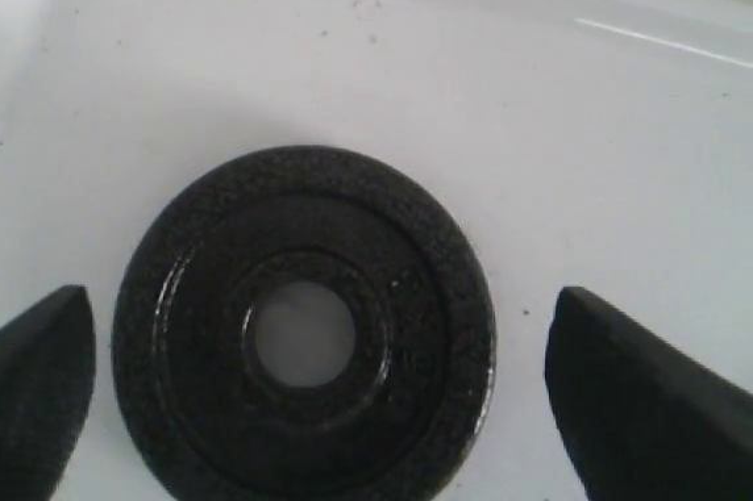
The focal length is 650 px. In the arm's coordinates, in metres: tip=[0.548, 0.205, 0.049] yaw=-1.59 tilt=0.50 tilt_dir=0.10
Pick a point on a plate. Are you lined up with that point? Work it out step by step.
Plate: at (431, 304)
Spot straight below the gripper: (333, 311)
Error right in the picture ≈ 0.022 m
Error up in the picture ≈ 0.002 m
Picture right, in the arm's axes = (cos(yaw), sin(yaw)) = (cos(-1.59), sin(-1.59)) = (-0.019, -1.000)
Picture up, in the arm's axes = (-sin(yaw), cos(yaw)) = (1.000, -0.019)
Move = error right * picture right + error up * picture up = 0.022 * (-0.019, -1.000) + 0.002 * (1.000, -0.019) = (0.002, -0.022) m
New position = tip + move = (0.548, 0.205) + (0.002, -0.022) = (0.550, 0.183) m
Length of the move = sqrt(0.002^2 + (-0.022)^2) = 0.022 m
Lined up (within 0.02 m)? 0.022 >= 0.02, so no
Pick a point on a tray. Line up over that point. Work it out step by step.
Tray: at (307, 42)
Spot straight below the gripper: (333, 311)
Error right in the picture ≈ -0.009 m
Error up in the picture ≈ 0.071 m
Picture right, in the arm's axes = (cos(yaw), sin(yaw)) = (cos(-1.59), sin(-1.59)) = (-0.019, -1.000)
Picture up, in the arm's axes = (-sin(yaw), cos(yaw)) = (1.000, -0.019)
Move = error right * picture right + error up * picture up = -0.009 * (-0.019, -1.000) + 0.071 * (1.000, -0.019) = (0.071, 0.008) m
New position = tip + move = (0.548, 0.205) + (0.071, 0.008) = (0.619, 0.213) m
Length of the move = sqrt(0.071^2 + 0.008^2) = 0.071 m
Lined up to begin with (within 0.02 m)? 0.071 >= 0.02, so no
